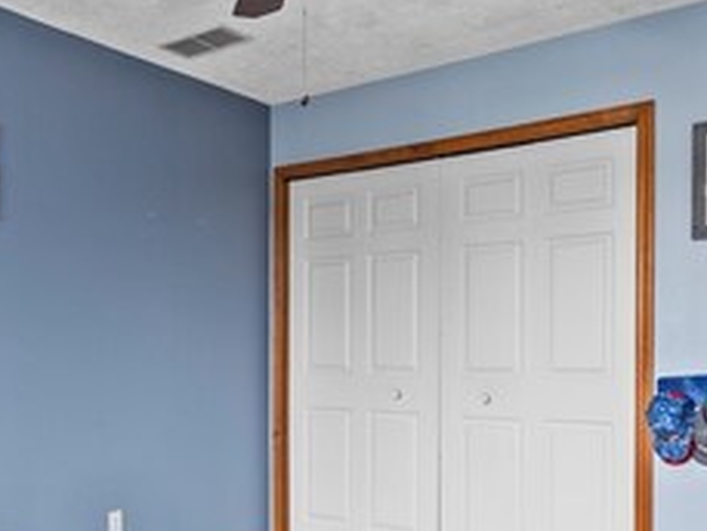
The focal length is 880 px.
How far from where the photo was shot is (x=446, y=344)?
13.7 feet

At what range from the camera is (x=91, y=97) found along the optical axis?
3765 mm

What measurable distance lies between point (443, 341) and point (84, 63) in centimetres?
201

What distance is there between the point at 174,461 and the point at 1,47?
6.28 feet

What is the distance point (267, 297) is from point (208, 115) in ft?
3.22

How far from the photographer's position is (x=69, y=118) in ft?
12.0

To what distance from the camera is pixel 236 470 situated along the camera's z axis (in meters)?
4.38

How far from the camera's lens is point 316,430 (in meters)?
4.55

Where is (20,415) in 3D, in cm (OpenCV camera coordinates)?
(-132, 59, 331)

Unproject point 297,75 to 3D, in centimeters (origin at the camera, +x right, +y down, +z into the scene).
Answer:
(-29, -88, 436)

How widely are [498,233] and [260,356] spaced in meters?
1.39

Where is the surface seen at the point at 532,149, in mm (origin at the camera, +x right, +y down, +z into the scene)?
(751, -475, 4031)

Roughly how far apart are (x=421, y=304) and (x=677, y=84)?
4.61 ft

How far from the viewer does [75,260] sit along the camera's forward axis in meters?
3.61

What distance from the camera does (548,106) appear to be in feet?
13.0

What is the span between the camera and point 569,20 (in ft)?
12.4

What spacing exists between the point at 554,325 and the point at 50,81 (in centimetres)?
233

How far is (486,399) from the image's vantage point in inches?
159
